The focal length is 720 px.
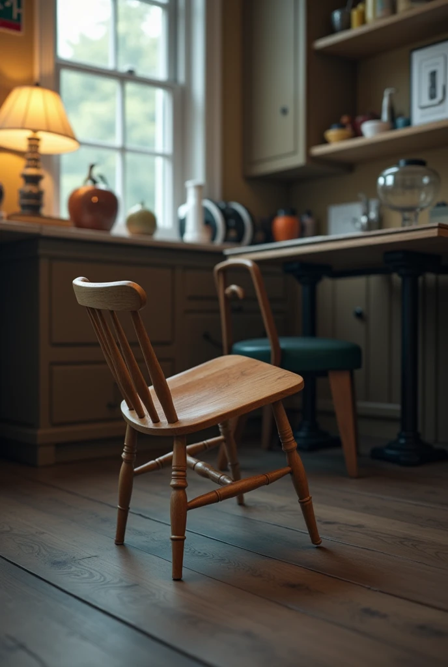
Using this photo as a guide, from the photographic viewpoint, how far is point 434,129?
292 centimetres

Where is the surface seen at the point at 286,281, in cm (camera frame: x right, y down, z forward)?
(31, -26, 361)

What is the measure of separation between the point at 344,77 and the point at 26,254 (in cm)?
186

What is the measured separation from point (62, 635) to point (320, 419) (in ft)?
8.39

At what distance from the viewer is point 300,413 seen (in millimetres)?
3607

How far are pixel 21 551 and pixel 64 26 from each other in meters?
2.58

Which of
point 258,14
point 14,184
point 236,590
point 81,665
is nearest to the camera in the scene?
point 81,665

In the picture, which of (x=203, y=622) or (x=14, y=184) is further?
(x=14, y=184)

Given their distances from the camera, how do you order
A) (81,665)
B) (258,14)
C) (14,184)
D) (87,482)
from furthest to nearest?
(258,14) > (14,184) > (87,482) > (81,665)

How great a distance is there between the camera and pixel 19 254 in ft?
9.02

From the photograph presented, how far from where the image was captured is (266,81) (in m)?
3.62

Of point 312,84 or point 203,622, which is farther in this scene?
point 312,84

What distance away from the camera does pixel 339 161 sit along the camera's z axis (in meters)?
3.52

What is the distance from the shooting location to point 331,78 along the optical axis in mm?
3500

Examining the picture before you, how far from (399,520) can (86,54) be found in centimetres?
263

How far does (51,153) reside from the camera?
2.97 metres

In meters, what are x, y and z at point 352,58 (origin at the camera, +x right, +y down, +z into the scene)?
(0.64, -1.36, 3.56)

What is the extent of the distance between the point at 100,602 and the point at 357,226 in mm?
2554

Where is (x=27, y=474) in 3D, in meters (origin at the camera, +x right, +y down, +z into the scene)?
(-0.68, 0.49, 2.50)

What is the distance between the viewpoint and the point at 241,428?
8.66ft

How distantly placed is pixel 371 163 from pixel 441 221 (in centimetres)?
81

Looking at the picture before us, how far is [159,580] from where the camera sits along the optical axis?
4.63ft

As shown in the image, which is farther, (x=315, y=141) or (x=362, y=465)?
(x=315, y=141)
